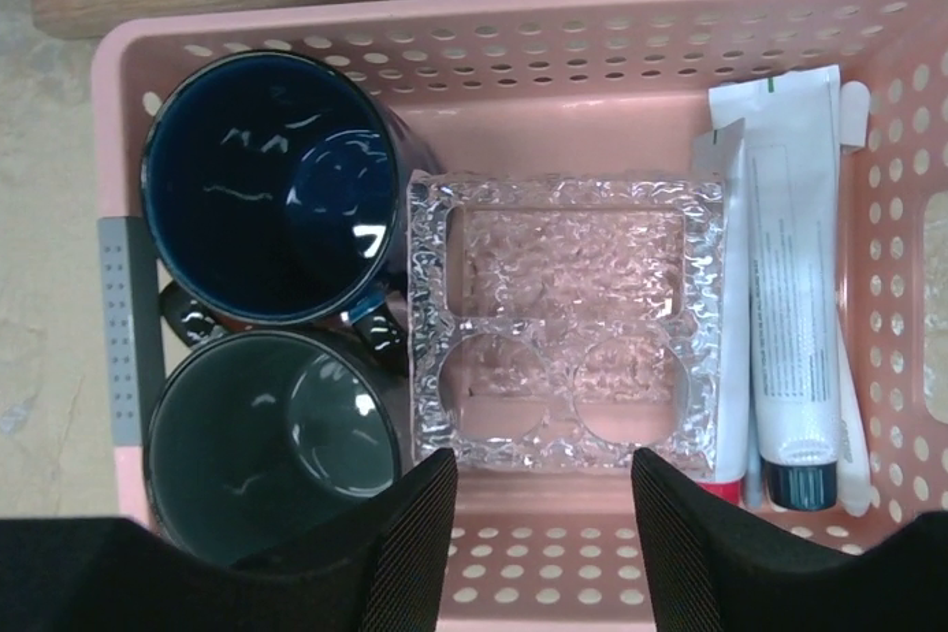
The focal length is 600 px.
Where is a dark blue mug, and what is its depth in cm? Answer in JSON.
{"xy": [279, 163], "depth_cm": 25.2}
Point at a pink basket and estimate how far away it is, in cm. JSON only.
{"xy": [545, 81], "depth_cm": 24.8}
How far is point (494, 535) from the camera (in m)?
0.257
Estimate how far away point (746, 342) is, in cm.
23.5
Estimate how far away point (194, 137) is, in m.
0.203
